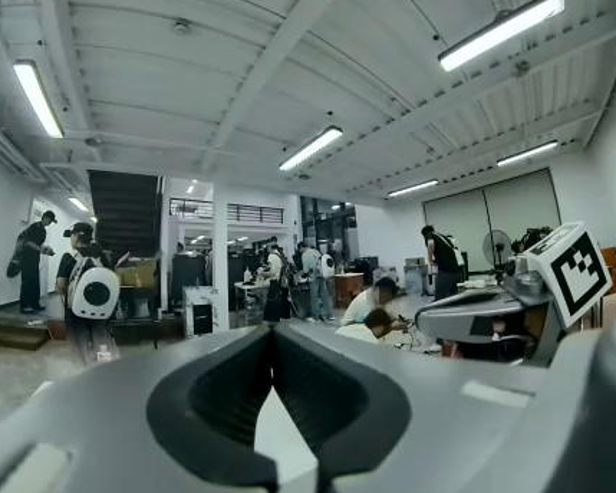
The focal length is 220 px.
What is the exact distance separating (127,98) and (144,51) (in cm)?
72.4

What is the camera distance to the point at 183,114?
198.7cm

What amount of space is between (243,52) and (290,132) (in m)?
1.448

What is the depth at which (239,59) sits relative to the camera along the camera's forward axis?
1419 millimetres

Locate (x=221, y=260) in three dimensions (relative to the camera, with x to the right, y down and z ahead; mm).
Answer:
(-1426, 260, 3424)

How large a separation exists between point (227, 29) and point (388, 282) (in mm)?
2767

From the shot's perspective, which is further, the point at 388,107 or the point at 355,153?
the point at 355,153

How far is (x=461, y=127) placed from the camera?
2791 millimetres

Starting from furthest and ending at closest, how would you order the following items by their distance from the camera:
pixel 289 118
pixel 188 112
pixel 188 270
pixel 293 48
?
pixel 188 270 > pixel 289 118 > pixel 188 112 > pixel 293 48

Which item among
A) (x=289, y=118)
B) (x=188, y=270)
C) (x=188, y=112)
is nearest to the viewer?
(x=188, y=112)

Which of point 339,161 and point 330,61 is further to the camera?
point 339,161

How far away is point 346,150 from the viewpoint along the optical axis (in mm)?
3340

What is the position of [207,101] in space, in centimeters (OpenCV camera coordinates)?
(-106.2, -157.9, 187.0)

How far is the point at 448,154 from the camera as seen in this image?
3772 millimetres

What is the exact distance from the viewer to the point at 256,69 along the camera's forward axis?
150.1 cm

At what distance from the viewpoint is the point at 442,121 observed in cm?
263.8

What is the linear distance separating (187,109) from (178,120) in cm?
25.2

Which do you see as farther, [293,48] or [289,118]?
[289,118]

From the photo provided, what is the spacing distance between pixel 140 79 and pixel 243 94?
106.3cm

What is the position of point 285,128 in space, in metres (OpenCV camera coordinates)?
(-0.280, -1.592, 2.650)

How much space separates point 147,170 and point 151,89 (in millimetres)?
1704

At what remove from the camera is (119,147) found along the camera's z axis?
2.301 metres

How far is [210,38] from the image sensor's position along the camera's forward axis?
113.3 cm
